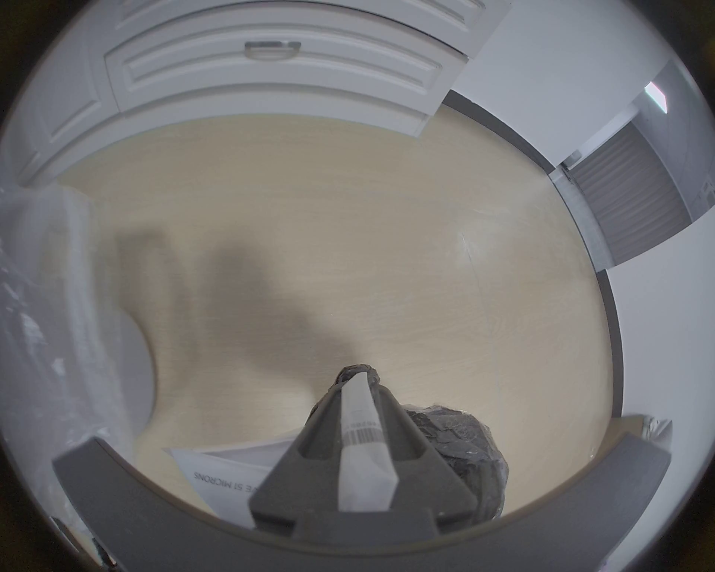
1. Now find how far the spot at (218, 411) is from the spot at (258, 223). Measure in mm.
252
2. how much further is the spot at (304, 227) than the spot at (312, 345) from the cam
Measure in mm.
45
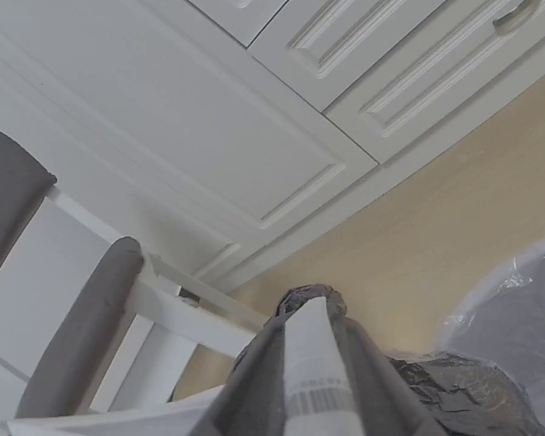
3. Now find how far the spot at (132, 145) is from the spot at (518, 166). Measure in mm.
797
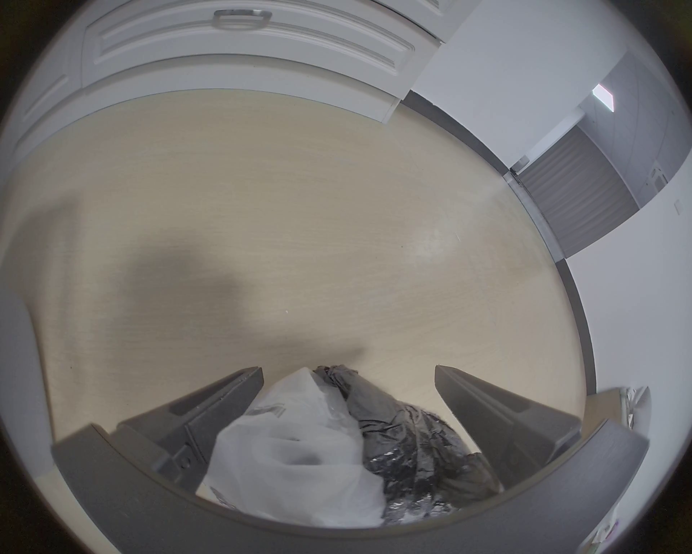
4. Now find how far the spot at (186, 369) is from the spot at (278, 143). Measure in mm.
270
